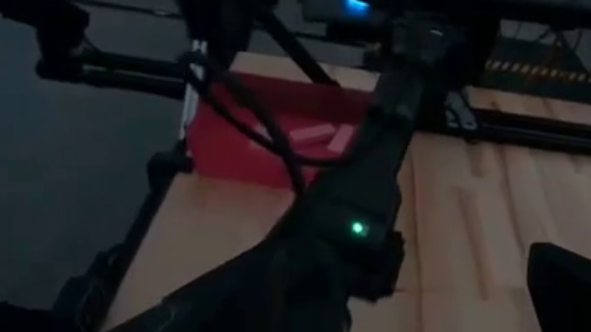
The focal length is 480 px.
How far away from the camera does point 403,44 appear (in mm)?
392

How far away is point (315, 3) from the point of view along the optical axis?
1001 mm

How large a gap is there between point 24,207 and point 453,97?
5.289 feet

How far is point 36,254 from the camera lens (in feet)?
5.482

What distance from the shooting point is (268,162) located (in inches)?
25.62

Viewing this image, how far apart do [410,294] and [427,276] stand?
0.036 meters

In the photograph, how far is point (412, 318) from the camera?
1.699 feet

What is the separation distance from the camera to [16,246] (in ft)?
5.580

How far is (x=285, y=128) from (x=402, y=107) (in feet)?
1.342

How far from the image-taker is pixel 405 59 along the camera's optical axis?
38.3 cm

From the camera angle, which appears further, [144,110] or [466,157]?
[144,110]

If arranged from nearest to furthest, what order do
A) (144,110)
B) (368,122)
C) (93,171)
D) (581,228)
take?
(368,122) → (581,228) → (93,171) → (144,110)

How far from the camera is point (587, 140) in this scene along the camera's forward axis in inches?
30.94

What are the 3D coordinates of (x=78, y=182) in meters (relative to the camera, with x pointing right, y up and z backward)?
(-0.813, -0.066, -1.938)

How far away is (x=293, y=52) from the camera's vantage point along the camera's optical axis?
747 millimetres

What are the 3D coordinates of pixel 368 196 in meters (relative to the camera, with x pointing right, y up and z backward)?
(0.049, -0.020, -0.314)

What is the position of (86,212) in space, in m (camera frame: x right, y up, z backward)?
(-0.743, -0.168, -1.827)

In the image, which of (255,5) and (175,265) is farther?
(255,5)

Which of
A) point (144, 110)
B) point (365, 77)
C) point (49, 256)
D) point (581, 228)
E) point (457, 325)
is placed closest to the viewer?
point (457, 325)

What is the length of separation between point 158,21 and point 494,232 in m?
2.930

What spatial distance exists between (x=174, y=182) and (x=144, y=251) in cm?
11.9

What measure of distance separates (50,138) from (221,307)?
228.5 cm

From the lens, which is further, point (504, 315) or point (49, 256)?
point (49, 256)
